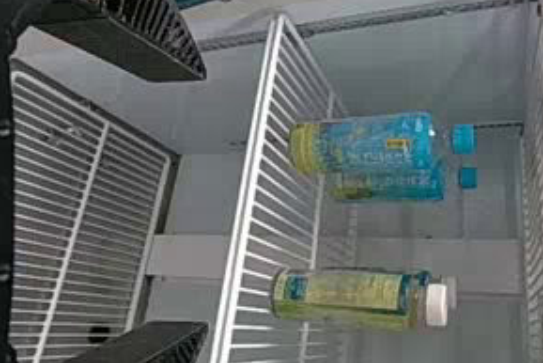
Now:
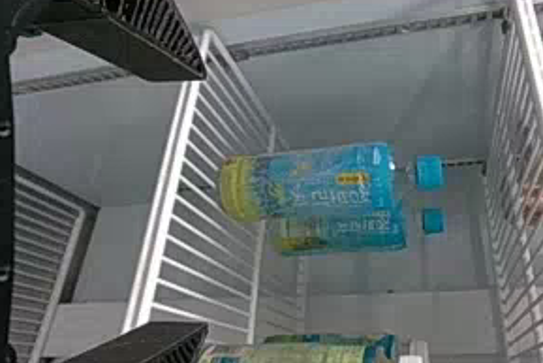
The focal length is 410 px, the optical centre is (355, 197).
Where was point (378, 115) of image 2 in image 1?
[424, 82]
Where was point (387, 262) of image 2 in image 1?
[428, 211]
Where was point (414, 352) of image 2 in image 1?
[442, 283]
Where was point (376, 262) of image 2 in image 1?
[418, 211]
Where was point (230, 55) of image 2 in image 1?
[298, 33]
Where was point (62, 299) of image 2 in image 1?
[157, 230]
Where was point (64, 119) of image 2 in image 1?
[161, 83]
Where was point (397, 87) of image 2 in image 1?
[442, 58]
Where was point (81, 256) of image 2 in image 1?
[169, 196]
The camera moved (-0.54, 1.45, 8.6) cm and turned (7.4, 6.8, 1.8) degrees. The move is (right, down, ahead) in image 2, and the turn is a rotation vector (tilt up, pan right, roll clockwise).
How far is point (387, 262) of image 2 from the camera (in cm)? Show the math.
In image 1: (428, 211)
Lens distortion: small
With the camera's turn undone = (428, 211) rotated by (-7.4, -6.8, -1.8) degrees = (380, 262)
Disparity in x = 380 − 387 = -7 px, too small to triangulate
Estimated depth ≈ 62.2 cm
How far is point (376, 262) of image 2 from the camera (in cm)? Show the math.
In image 1: (418, 211)
Lens distortion: small
With the camera's turn undone = (418, 211) rotated by (-7.4, -6.8, -1.8) degrees = (371, 263)
Disparity in x = 371 − 376 = -5 px, too small to triangulate
Estimated depth ≈ 62.6 cm
